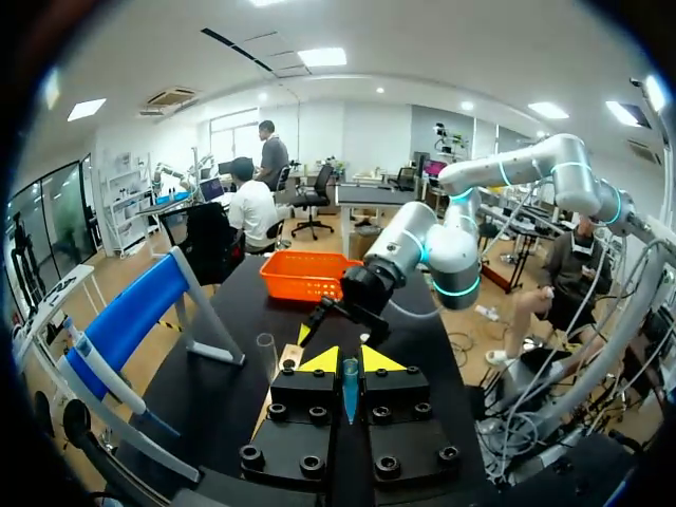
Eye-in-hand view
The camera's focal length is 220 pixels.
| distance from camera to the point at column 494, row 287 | 207.5 cm. |
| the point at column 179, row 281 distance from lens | 29.5 cm. |
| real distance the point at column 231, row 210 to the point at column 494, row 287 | 264.7 cm. |
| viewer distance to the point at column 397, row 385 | 7.3 cm. |
